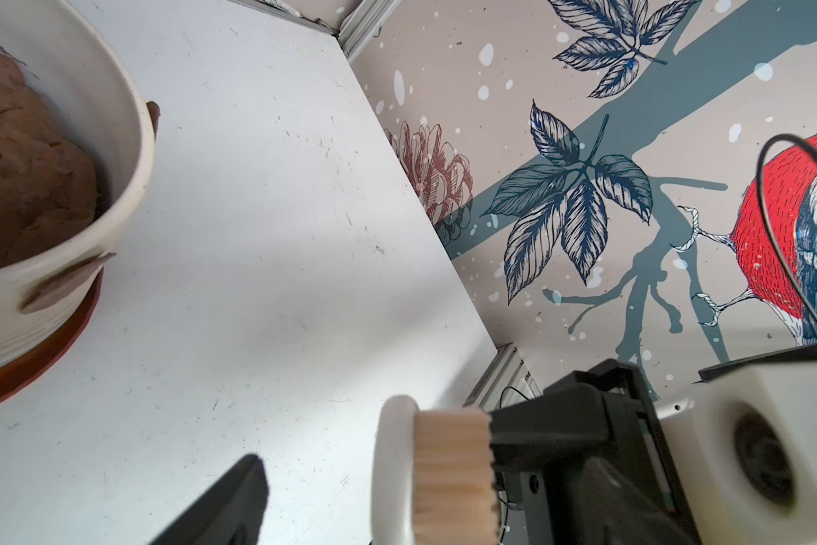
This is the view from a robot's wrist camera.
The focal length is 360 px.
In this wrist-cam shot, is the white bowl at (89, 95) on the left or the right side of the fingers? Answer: Left.
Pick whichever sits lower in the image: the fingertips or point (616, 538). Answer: Point (616, 538).
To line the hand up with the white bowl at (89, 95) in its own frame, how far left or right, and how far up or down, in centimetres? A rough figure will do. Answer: Left: 21 cm and up: 8 cm.
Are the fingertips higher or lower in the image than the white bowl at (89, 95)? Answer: Lower.
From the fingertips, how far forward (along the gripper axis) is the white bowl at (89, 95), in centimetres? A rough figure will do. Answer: 18 cm.
